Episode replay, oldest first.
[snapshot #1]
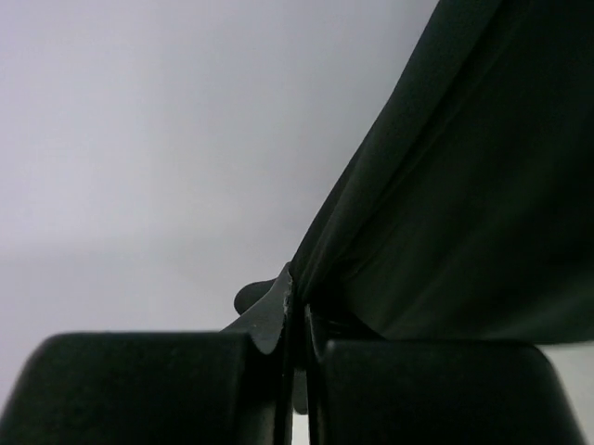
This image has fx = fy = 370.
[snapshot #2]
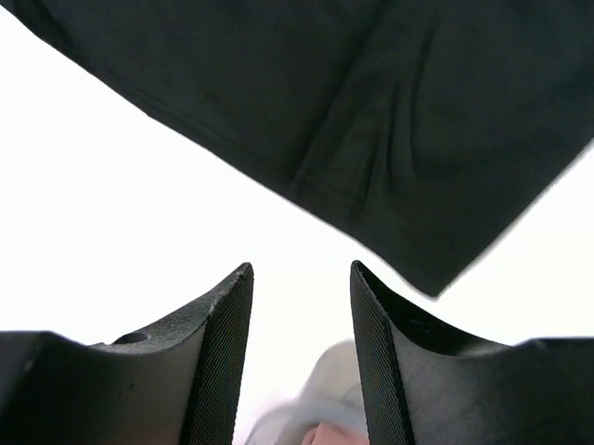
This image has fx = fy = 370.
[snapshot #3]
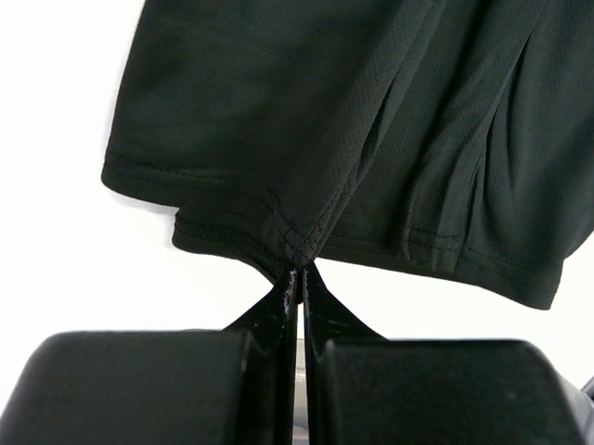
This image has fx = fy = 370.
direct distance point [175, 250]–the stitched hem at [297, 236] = 66mm
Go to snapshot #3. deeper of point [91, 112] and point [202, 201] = point [202, 201]
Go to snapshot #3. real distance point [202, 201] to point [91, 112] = 59mm
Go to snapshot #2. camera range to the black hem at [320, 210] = 222mm
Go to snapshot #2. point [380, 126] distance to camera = 191mm
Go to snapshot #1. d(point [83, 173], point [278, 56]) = 223mm
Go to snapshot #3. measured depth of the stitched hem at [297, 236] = 161mm
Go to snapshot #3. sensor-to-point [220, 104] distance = 158mm
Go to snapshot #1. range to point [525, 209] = 243mm
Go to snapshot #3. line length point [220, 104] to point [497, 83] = 123mm
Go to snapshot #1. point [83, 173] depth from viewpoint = 347mm
